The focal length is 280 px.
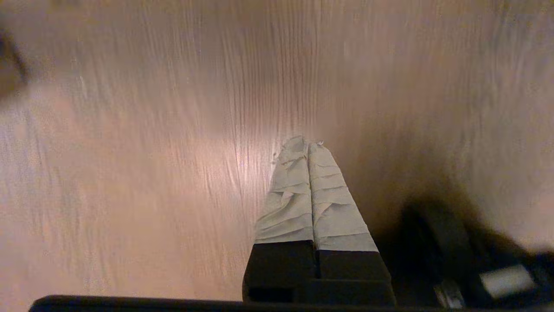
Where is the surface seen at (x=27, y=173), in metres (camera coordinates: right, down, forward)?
(-0.333, 0.019, 0.372)

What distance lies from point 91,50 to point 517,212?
2.918 ft

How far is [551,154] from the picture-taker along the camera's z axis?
57.4 cm

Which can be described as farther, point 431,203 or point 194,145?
point 431,203

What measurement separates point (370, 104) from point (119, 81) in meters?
0.34

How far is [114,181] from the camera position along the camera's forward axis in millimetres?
406

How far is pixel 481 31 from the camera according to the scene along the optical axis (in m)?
0.40

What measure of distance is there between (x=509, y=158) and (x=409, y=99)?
0.988ft

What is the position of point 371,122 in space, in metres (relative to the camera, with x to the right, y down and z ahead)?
(0.148, -0.058, 0.440)

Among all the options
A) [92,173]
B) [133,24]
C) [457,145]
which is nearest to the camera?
[133,24]

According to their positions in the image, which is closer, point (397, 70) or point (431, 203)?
point (397, 70)

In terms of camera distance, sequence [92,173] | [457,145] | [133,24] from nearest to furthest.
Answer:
[133,24] → [92,173] → [457,145]

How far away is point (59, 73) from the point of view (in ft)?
1.03

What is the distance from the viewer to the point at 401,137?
18.50 inches

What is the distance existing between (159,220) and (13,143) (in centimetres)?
21.5

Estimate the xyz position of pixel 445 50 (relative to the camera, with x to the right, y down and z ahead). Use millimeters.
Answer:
(243, -156, 401)

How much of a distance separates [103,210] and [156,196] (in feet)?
0.27

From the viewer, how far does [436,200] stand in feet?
1.89

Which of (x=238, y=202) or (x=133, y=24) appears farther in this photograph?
(x=238, y=202)

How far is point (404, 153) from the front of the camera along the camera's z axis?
1.610 feet

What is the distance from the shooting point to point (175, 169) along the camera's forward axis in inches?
16.36

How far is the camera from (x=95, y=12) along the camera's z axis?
0.957 feet

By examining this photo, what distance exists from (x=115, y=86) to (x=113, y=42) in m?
0.05
